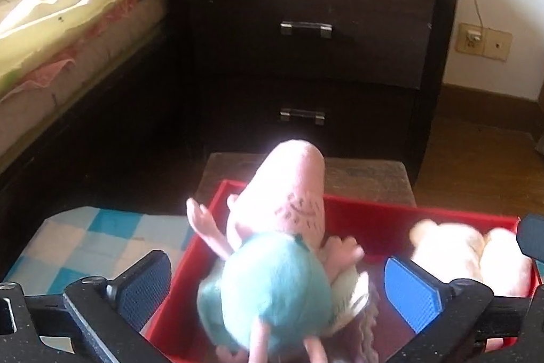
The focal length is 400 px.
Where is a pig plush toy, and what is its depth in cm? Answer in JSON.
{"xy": [285, 291], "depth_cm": 22.3}
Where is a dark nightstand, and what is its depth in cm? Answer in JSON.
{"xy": [324, 47], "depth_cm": 70.6}
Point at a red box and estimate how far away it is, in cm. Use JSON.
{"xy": [380, 228], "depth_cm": 34.7}
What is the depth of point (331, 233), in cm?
36.0
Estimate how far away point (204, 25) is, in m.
0.722
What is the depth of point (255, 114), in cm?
82.5
